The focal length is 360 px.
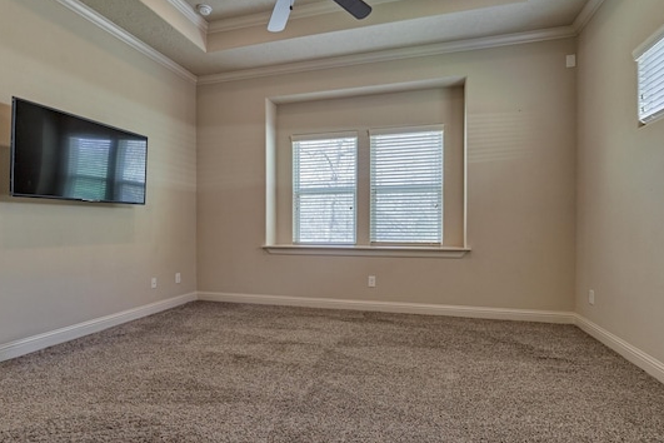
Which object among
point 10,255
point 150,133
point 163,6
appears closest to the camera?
point 10,255

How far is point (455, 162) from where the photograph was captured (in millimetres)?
3967

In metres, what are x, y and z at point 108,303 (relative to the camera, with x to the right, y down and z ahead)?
(-2.14, 0.79, 3.39)

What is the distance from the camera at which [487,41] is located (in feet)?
12.0

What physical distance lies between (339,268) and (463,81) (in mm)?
2452

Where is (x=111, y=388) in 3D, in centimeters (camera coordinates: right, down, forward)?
(-131, 100, 211)

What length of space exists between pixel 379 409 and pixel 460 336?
1.53 meters

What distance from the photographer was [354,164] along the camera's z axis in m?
4.28

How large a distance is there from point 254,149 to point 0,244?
2.57 meters

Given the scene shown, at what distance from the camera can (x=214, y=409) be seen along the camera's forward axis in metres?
1.86

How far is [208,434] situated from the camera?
163 centimetres

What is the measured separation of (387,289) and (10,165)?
3414 millimetres

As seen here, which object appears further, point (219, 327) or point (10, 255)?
point (219, 327)

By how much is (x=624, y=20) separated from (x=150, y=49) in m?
4.26

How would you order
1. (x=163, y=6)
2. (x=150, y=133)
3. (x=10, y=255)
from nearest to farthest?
1. (x=10, y=255)
2. (x=163, y=6)
3. (x=150, y=133)

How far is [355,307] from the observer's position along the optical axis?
407 centimetres

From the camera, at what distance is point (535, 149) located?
3.56 metres

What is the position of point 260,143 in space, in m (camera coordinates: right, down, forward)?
(-0.88, -0.96, 4.40)

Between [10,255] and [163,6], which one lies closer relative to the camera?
[10,255]

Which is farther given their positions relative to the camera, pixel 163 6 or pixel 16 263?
pixel 163 6

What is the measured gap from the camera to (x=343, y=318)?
3684 millimetres

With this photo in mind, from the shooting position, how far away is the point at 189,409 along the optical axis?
6.09ft

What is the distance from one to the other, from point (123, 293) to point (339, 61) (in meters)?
3.37
